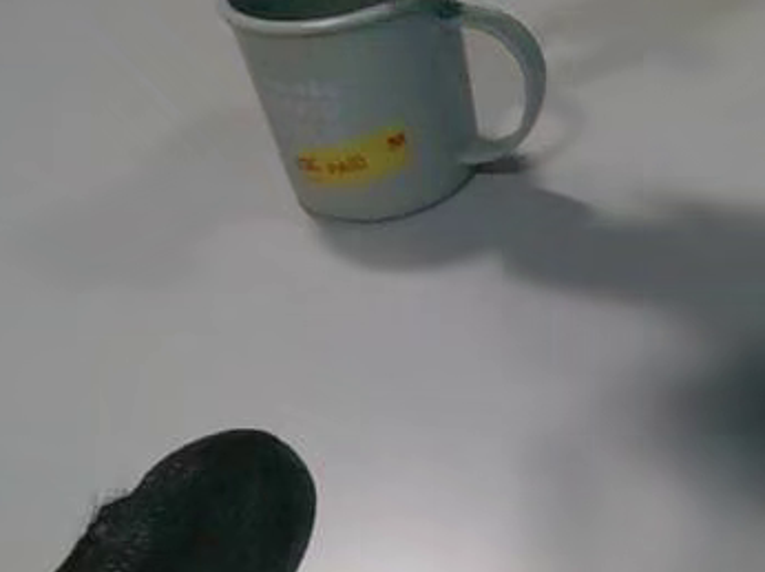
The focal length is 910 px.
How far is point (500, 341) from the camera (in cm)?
28.1
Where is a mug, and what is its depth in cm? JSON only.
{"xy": [357, 62], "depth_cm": 28.5}
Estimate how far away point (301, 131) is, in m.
0.310
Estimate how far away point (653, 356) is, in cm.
27.1
